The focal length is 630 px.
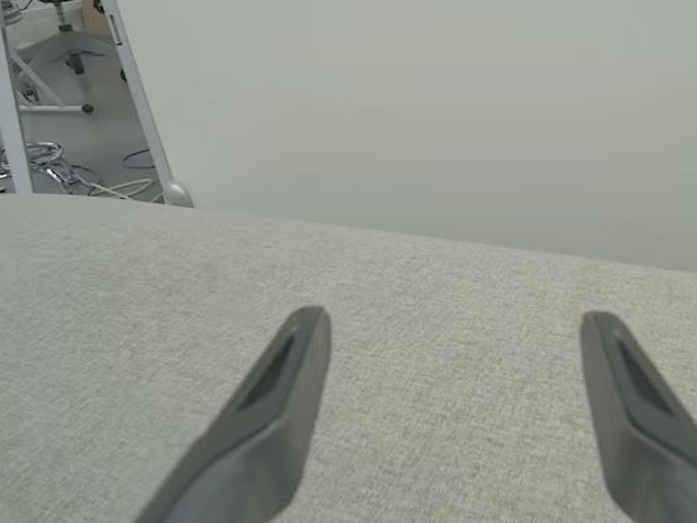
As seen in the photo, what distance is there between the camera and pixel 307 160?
0.715 metres

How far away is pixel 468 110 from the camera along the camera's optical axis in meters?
0.565

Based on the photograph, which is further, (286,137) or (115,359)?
(286,137)

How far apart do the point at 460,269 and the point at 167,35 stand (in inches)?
21.57

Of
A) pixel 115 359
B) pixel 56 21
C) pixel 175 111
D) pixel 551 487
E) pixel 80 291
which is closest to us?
pixel 551 487

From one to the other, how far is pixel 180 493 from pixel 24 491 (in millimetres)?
197

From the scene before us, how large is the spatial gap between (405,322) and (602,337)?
20.5 centimetres

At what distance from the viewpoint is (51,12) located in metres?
2.657

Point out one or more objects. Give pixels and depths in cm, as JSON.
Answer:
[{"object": "plain pale wall panel", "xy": [639, 4], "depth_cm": 44.0}]

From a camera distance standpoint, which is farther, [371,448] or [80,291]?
[80,291]

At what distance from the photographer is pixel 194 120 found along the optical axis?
792mm

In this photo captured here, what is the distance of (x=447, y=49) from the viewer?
1.799 feet

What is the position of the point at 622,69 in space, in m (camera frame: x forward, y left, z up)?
(0.469, -0.217, 0.152)

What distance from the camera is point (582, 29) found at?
0.473m

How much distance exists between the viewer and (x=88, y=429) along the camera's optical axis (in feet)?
0.857

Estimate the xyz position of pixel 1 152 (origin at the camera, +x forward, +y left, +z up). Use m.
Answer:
(1.590, 0.816, 0.259)

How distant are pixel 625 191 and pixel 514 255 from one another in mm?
221

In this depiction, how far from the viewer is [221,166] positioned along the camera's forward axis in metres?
0.809
